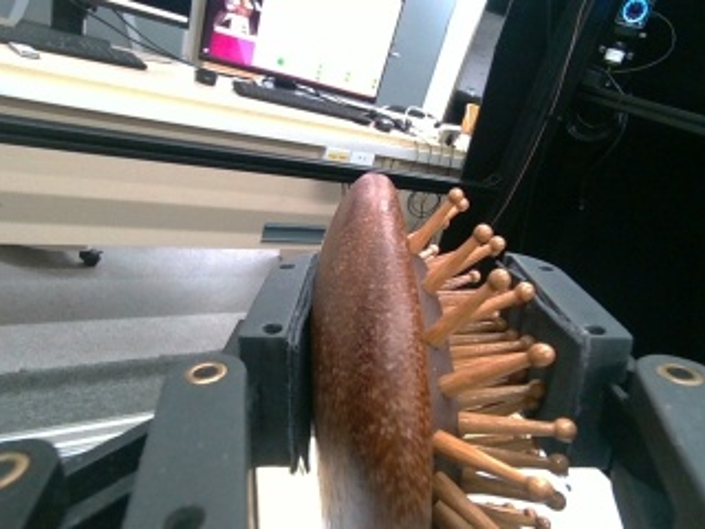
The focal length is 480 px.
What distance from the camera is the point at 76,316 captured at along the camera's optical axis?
1465 millimetres

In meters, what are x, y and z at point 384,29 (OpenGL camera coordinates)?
(0.110, 0.801, -1.623)

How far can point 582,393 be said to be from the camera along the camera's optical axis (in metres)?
0.075

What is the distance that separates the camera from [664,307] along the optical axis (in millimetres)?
1195

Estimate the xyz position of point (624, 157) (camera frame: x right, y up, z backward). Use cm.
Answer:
(73.5, 28.9, -126.9)

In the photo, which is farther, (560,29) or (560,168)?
(560,168)

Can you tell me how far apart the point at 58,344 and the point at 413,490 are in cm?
154.1

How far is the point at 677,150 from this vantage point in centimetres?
114.3

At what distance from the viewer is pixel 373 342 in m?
0.069

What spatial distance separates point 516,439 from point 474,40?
4.815 m

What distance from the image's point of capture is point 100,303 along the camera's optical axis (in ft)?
5.082

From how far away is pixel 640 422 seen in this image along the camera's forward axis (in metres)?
0.065

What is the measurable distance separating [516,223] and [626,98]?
1.385ft

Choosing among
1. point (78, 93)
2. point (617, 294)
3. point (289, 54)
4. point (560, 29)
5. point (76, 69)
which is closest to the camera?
point (78, 93)

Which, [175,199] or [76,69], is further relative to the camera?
[175,199]

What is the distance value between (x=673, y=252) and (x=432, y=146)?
2.489 ft

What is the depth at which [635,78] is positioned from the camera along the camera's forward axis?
122.7 cm

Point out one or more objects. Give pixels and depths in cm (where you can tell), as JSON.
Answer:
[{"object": "bristles", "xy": [496, 364]}, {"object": "brush", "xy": [373, 364], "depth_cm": 6.7}]
